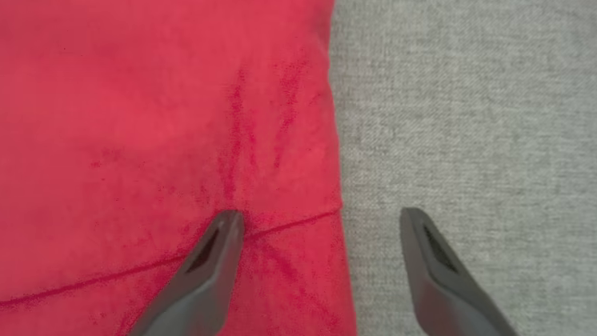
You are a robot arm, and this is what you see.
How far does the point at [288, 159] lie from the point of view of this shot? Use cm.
about 11.0cm
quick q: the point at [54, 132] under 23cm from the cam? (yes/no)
yes
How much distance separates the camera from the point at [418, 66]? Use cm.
about 12.5cm
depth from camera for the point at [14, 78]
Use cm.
about 11.2cm
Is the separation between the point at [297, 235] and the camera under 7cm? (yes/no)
no
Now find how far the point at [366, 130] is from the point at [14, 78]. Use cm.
about 10.2cm
